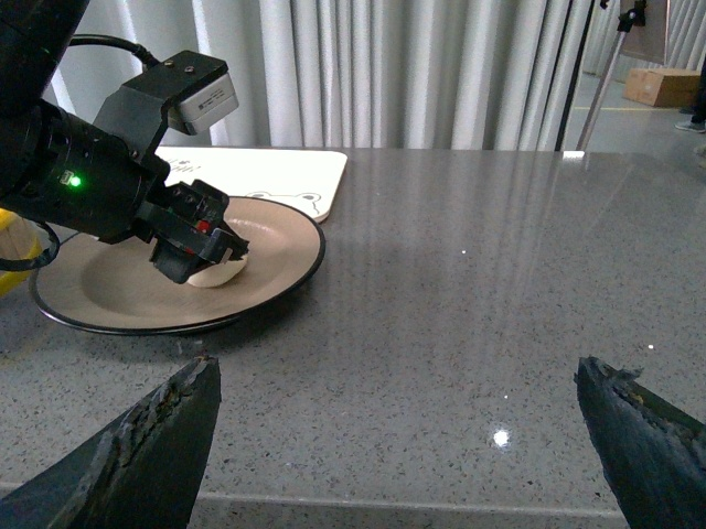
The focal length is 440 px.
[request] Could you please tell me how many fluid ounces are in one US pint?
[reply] 16 US fluid ounces
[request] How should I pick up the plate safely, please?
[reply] Clear anything resting on it first, then lift it level by its rim so it doesn't tip.
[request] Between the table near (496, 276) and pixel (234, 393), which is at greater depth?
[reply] table near (496, 276)
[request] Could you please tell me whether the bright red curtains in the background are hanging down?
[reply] They're hanging, but they're pale, not red.
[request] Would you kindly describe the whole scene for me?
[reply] A black robot arm with a gripper reaches in from the left over a beige, dark-rimmed plate holding a pale, rounded object. The plate sits on a speckled grey surface, with a white flat item behind it and part of something yellow at the left edge. Pale curtains hang in the background, and a cardboard box rests on the floor at the upper right.
